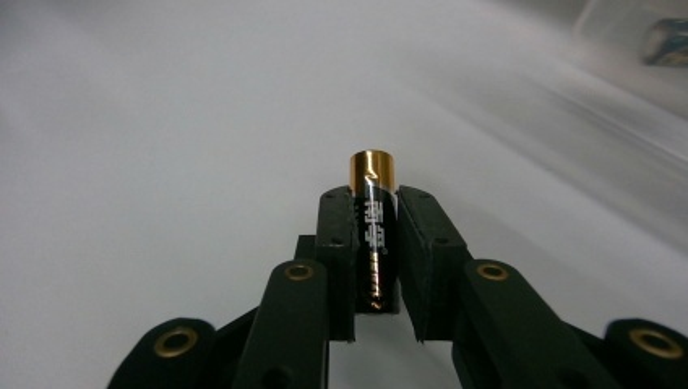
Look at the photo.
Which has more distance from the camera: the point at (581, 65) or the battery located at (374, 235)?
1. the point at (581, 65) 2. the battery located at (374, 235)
1. the point at (581, 65)
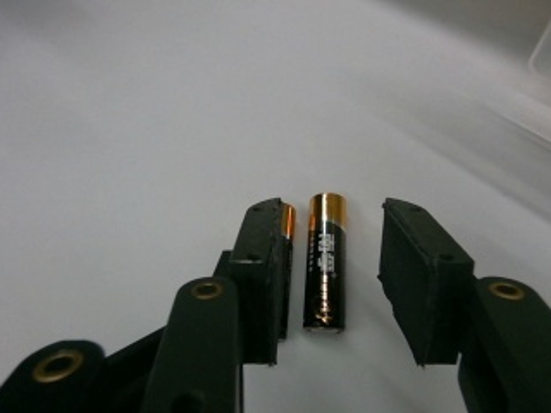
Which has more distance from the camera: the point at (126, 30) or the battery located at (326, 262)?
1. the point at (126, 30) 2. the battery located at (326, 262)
1. the point at (126, 30)
